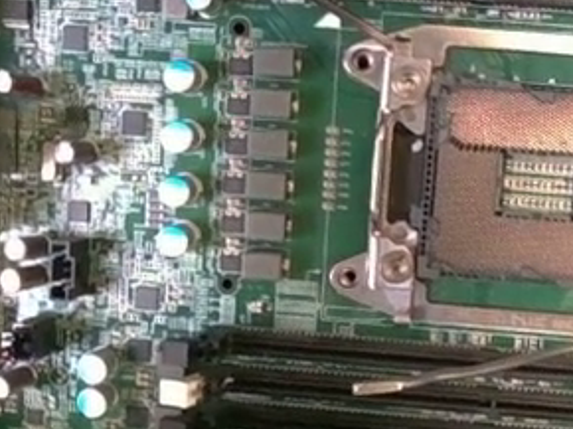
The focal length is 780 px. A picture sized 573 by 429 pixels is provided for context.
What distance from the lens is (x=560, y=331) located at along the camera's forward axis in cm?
19.4

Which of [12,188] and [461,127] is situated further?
[12,188]

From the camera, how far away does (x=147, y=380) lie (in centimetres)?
21.9

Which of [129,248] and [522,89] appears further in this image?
[129,248]

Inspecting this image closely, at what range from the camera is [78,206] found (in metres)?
0.218

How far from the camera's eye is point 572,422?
7.63 inches

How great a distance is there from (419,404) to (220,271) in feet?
0.209

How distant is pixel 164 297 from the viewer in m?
0.217

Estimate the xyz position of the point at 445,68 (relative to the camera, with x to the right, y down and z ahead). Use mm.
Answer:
(40, -37, 195)

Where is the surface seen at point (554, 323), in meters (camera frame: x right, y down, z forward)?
(0.070, 0.028, 0.195)

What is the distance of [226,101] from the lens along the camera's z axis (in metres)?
0.208

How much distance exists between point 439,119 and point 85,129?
0.093 metres

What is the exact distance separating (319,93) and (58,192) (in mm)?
75

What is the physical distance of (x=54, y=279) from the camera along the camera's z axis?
0.212m

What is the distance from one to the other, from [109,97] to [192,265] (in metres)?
0.049

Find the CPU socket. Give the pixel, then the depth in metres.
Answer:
[542, 174], 0.193 metres

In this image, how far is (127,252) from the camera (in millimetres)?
218
